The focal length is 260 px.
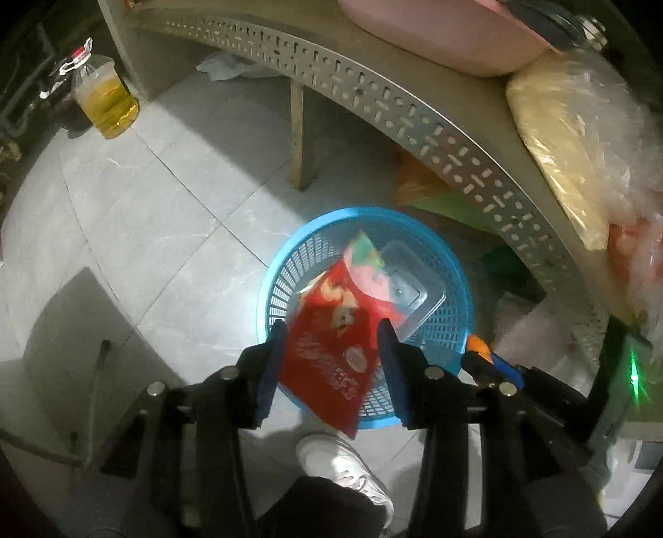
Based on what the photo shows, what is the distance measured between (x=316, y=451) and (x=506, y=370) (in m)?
0.34

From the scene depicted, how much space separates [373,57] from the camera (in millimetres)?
159

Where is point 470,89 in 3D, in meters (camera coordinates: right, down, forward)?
(0.123, -0.154, 0.162)

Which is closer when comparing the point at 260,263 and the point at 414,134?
the point at 414,134

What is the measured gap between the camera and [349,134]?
551mm

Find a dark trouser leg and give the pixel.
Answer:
[327, 505]

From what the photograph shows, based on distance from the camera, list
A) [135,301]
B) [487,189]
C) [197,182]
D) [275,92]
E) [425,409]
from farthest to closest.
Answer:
[275,92]
[197,182]
[135,301]
[487,189]
[425,409]

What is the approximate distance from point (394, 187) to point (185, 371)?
0.58 meters

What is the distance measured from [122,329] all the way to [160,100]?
679 millimetres

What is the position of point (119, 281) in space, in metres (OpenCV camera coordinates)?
(-0.479, 0.041, 0.421)

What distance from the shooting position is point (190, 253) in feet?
1.50

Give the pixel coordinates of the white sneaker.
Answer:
(346, 472)

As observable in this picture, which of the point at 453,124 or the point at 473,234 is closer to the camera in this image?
the point at 453,124

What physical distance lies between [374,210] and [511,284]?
1.506 feet

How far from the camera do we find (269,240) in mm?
481

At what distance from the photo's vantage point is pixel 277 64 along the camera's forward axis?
21.2 cm

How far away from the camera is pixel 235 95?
1.834 ft

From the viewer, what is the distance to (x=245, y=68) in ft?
1.78

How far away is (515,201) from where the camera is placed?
0.16m
